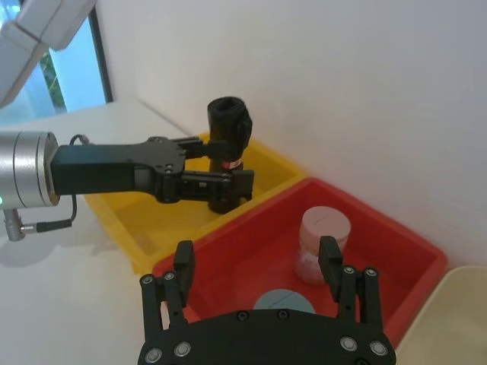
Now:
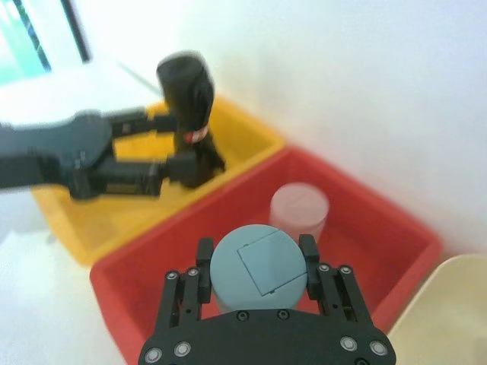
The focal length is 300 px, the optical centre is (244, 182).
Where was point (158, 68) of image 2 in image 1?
[209, 104]
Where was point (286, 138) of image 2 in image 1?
[306, 170]
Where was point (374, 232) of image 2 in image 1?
[386, 250]
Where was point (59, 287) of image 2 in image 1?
[105, 294]
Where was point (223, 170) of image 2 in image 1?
[249, 199]
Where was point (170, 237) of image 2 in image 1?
[214, 248]
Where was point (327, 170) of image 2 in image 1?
[344, 197]
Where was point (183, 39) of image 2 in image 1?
[214, 86]
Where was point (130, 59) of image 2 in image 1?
[157, 100]
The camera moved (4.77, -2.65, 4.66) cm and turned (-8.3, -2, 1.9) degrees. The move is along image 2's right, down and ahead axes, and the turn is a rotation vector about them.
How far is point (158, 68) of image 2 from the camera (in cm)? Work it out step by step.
In image 1: (209, 104)
Lens distortion: small
Corrected for the turn = (209, 104) rotated by (8.3, 2, -1.9) degrees = (215, 57)
Shift in x = 215 - 158 = 57 px
Pixels from centre = 215 - 244 = -29 px
Depth = (focal length * move right - pixels from centre * move ahead) / shift = (300 * 4.77 - (-29) * 4.66) / 57 = (1431 - (-135.14)) / 57 = 1566.14 / 57 = 27.5 cm
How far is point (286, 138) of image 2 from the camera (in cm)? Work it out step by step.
In image 1: (306, 170)
Lens distortion: small
Corrected for the turn = (306, 170) rotated by (8.3, 2, -1.9) degrees = (317, 123)
Shift in x = 317 - 286 = 31 px
Pixels from centre = 317 - 244 = 73 px
Depth = (focal length * move right - pixels from centre * move ahead) / shift = (300 * 4.77 - 73 * 4.66) / 31 = (1431 - 340.18) / 31 = 1090.82 / 31 = 35.2 cm
